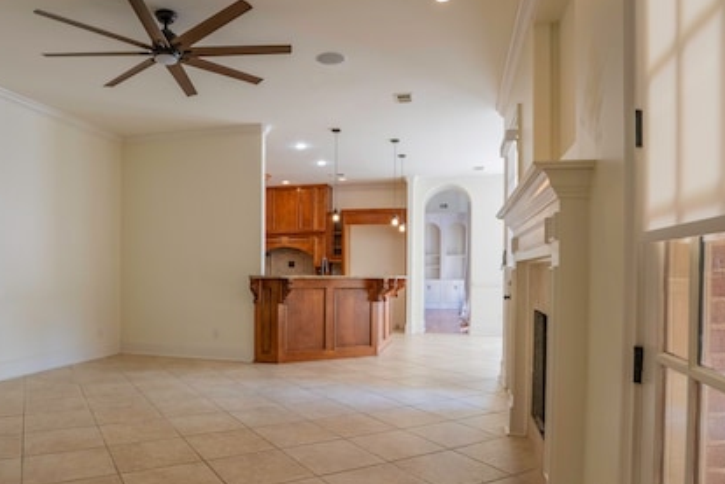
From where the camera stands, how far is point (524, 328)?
145 inches

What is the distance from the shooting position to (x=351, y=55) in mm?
4398

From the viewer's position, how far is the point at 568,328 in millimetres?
2073

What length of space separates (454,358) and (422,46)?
4226 millimetres

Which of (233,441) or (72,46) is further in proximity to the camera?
(72,46)

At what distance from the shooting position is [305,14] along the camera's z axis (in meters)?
3.68

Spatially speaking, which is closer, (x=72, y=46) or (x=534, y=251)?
(x=534, y=251)

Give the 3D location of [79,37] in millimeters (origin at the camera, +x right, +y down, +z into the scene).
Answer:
(-2246, -1612, 3724)

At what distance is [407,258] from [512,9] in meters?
6.49

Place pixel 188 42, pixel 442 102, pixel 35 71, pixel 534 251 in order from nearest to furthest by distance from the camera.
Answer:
1. pixel 534 251
2. pixel 188 42
3. pixel 35 71
4. pixel 442 102

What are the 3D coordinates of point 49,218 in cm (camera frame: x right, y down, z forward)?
(-367, -28, 531)

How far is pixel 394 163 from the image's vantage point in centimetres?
876

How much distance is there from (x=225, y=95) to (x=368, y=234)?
5.78 metres

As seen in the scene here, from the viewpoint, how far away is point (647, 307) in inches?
60.1

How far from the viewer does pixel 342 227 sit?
10.1m

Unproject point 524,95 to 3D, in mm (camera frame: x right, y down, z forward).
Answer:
(1248, -1150, 4315)

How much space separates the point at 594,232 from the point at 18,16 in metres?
4.01

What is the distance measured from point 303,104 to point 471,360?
399 cm

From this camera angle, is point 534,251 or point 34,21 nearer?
point 534,251

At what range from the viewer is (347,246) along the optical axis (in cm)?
1013

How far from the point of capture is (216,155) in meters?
6.40

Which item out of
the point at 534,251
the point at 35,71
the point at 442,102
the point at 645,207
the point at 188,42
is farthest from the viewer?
the point at 442,102

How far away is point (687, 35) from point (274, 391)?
4097mm
